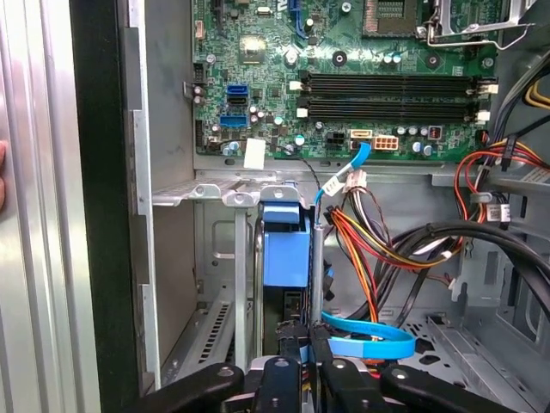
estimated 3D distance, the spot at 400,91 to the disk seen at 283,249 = 187 millimeters
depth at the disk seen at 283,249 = 159 millimeters
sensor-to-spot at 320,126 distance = 274 millimeters
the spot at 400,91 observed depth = 271 millimeters
